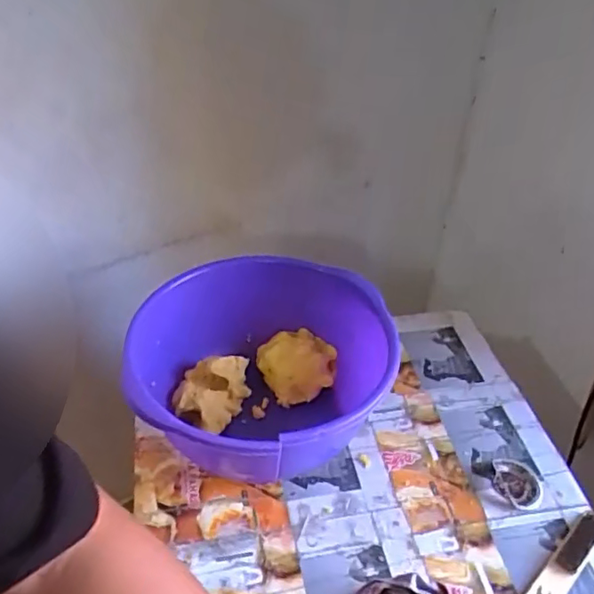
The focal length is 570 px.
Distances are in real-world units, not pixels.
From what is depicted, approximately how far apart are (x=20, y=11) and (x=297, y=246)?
0.653 metres

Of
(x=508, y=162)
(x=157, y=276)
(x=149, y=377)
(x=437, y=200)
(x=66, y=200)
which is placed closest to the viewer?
(x=149, y=377)

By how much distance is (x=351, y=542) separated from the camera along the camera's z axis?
69.7 centimetres

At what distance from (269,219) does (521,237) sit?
2.448 feet

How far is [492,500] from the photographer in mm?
744

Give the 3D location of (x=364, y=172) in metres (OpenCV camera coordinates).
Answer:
(0.134, -0.248, 1.135)

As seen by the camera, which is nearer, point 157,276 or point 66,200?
point 66,200

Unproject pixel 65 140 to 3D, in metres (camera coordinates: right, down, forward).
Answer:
(-0.345, -0.234, 0.845)

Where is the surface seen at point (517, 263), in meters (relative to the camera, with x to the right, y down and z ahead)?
(0.591, -0.090, 1.525)

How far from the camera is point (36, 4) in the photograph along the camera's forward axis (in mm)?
709

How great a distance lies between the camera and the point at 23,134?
2.685 feet

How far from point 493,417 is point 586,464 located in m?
0.332

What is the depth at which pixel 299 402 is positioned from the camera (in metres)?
0.838

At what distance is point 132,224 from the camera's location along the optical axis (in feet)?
3.321

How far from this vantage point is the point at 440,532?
710 millimetres

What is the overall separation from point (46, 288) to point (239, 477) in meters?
0.492

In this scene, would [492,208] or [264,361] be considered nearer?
[264,361]

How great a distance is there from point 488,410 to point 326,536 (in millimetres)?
319

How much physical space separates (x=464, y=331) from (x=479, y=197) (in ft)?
2.104

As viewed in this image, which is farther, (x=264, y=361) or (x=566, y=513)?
(x=264, y=361)

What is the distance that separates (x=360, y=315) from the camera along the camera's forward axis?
867 mm

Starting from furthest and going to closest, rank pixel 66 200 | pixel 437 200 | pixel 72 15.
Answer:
pixel 437 200, pixel 66 200, pixel 72 15

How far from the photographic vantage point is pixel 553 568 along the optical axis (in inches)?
26.40
